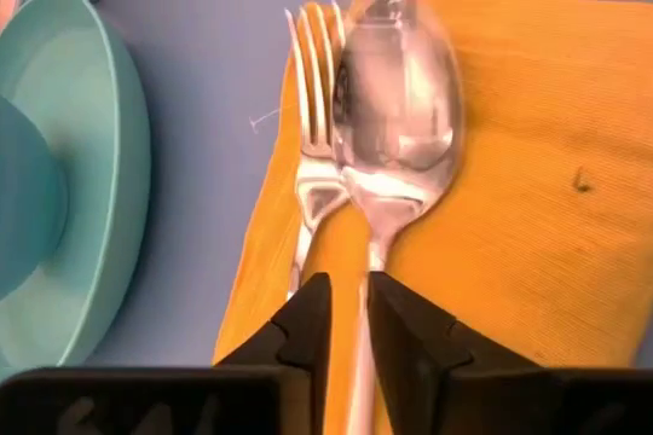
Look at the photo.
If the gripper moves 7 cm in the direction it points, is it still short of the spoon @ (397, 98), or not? No.
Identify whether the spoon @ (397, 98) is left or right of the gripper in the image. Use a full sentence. Measured against the claw, the spoon @ (397, 98) lies right.
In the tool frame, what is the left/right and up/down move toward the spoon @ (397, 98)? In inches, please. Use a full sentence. Aligning the claw with the spoon @ (397, 98) in the end effector's frame takes 0.7 in to the right and 1.9 in up.
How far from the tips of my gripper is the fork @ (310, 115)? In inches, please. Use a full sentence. From the end effector fingertips to the fork @ (310, 115) it is 2.5 in.
